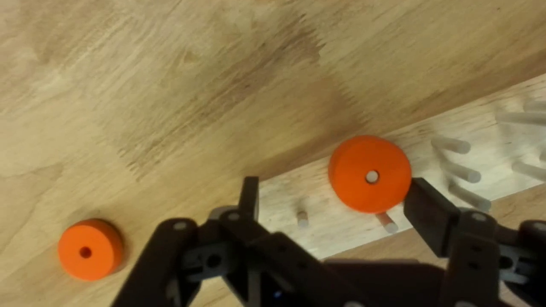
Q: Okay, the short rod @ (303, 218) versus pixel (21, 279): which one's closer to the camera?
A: The short rod @ (303, 218).
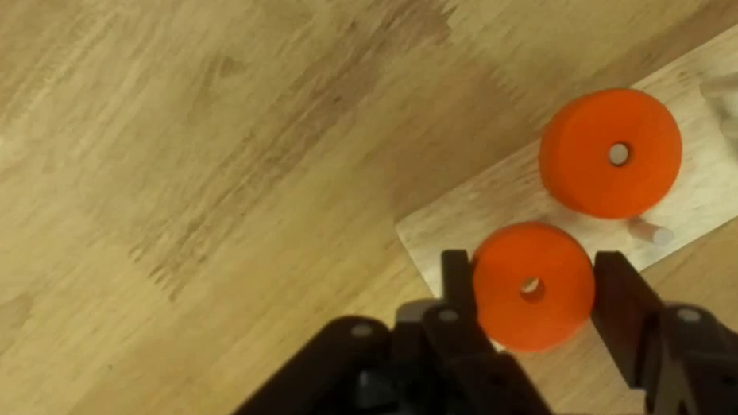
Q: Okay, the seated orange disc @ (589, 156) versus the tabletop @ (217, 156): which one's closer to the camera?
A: The seated orange disc.
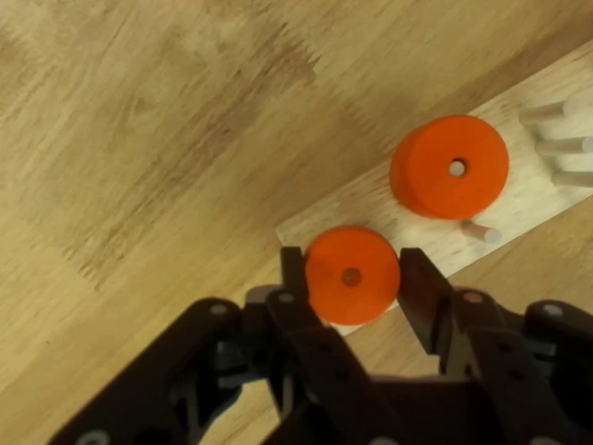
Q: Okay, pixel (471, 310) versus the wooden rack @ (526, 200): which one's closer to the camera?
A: Pixel (471, 310).
